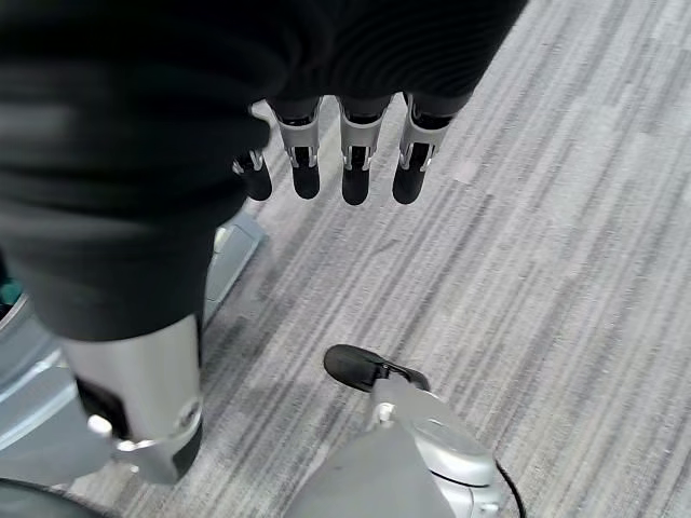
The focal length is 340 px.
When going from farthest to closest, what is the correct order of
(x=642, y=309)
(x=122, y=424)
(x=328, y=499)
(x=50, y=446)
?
(x=642, y=309)
(x=50, y=446)
(x=328, y=499)
(x=122, y=424)

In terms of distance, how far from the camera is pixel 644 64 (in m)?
0.628

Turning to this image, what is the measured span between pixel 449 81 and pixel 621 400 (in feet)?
2.148

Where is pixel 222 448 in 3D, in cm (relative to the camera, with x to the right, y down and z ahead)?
(-17.3, 28.5, 56.5)

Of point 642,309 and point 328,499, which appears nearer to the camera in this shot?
point 328,499

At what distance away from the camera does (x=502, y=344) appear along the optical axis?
56.4 centimetres

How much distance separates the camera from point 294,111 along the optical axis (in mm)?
106

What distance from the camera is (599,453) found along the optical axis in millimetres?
512

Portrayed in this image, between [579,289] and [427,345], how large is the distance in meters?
0.265

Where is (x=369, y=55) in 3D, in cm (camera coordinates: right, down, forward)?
(0.8, -4.3, 6.7)

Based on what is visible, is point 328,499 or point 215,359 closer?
point 328,499

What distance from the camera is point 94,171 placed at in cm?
4.3

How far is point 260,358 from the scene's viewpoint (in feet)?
1.935

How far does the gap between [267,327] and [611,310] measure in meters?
0.568

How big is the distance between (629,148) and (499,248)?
29.4 cm

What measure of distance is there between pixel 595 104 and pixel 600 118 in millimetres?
30

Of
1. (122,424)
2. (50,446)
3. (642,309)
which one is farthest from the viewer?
(642,309)

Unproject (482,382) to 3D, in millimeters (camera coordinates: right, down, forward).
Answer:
(250, 175, 557)

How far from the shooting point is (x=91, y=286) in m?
0.049

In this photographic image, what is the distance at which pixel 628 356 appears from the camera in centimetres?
53.3

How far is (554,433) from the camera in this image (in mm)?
527

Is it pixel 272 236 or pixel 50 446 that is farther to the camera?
pixel 272 236

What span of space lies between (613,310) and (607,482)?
26.0 centimetres
